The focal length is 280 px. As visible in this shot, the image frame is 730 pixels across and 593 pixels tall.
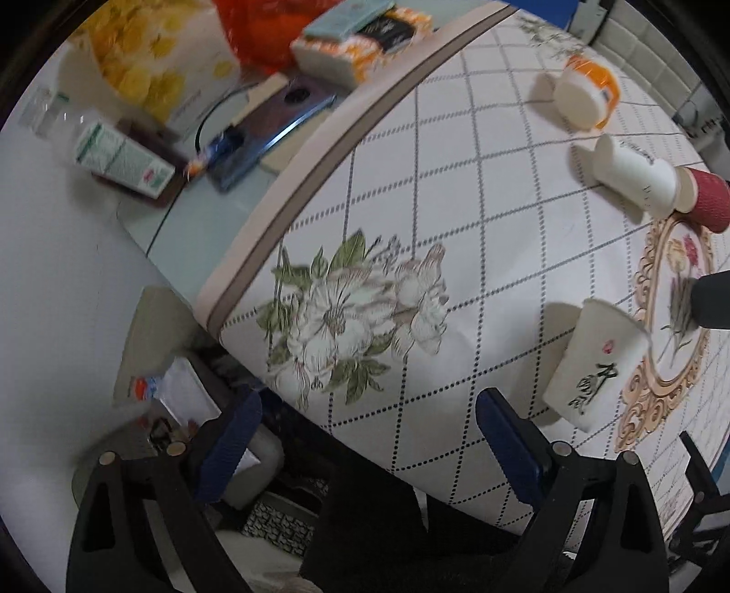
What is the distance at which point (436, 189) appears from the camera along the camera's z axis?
0.216m

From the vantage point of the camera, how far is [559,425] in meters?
0.192

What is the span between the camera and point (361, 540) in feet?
0.958

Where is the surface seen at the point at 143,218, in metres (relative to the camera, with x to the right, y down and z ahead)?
(-0.296, -0.121, 0.269)

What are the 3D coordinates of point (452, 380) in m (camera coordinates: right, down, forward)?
(0.068, 0.056, 0.209)

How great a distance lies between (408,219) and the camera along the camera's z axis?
21.9 centimetres

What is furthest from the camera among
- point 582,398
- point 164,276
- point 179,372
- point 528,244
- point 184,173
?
point 179,372

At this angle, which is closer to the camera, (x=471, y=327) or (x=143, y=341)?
(x=471, y=327)

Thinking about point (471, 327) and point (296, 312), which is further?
point (296, 312)

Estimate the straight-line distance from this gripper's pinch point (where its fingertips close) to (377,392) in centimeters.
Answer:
9.2

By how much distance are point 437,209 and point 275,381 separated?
199 millimetres

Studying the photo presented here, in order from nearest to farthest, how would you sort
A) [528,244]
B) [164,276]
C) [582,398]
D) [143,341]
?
[582,398]
[528,244]
[164,276]
[143,341]

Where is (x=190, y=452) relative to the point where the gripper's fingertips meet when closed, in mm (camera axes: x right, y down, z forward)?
(-53, 9, -65)

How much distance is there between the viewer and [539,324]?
0.657 ft

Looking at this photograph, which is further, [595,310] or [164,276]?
[164,276]

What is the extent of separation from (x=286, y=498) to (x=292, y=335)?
59.2 centimetres

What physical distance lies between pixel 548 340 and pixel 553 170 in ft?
0.526

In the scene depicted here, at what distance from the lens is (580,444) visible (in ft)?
0.613

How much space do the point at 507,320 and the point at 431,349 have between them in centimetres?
6.6

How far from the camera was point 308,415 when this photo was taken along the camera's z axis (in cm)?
22.7

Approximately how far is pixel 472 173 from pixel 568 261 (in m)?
0.115

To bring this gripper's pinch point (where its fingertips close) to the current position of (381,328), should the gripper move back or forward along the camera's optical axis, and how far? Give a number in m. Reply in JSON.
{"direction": "forward", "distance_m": 0.089}

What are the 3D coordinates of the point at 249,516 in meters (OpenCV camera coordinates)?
(-0.288, 0.508, 0.506)

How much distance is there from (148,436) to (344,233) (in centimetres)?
76.9

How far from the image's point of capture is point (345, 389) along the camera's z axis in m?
0.220

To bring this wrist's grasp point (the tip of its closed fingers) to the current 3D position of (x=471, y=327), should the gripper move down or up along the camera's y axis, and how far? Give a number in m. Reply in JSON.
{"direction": "up", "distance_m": 0.020}

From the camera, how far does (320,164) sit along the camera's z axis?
0.232m
